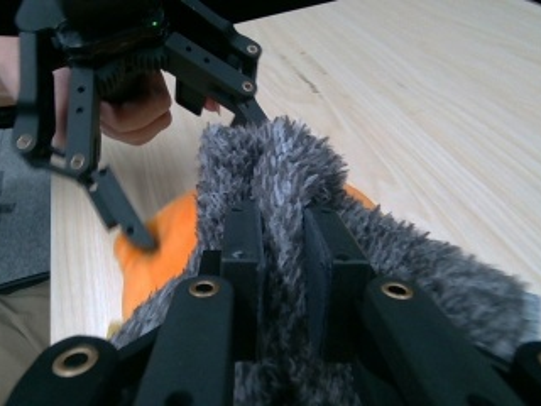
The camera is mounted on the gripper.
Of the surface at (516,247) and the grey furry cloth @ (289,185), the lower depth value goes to the grey furry cloth @ (289,185).
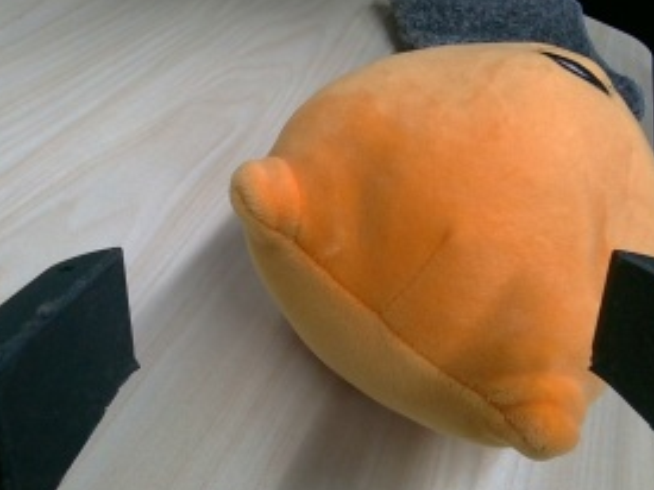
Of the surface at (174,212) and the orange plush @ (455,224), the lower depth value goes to the orange plush @ (455,224).
